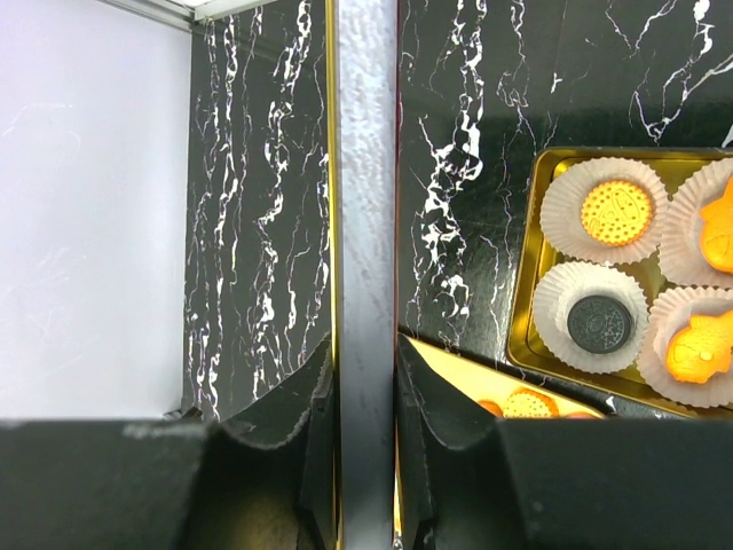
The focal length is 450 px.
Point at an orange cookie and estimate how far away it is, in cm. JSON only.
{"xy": [616, 209], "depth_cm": 33.3}
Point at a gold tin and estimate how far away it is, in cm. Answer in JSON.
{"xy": [672, 165], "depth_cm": 31.3}
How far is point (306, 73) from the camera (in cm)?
55.6
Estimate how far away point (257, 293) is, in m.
0.66
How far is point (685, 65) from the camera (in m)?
0.31
